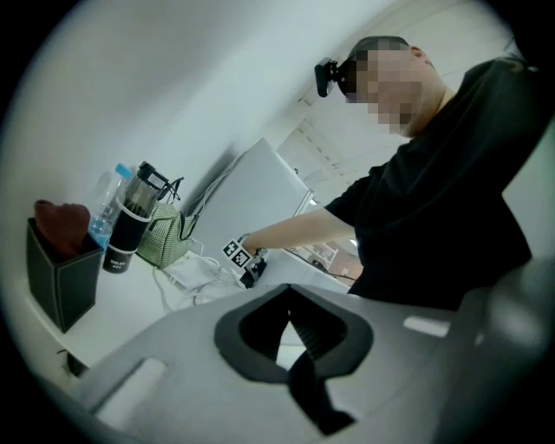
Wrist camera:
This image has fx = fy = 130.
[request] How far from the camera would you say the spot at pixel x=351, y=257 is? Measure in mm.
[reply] about 4700 mm
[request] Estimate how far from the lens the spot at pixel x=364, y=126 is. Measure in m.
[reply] about 1.305 m
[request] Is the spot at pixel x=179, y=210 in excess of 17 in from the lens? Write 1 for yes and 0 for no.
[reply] 1
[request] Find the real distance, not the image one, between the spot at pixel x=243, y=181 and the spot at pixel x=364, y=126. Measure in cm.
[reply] about 175.3 cm
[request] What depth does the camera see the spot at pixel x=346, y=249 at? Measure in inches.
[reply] about 189.5 in
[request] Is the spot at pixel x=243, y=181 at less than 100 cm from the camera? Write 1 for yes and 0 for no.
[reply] 1
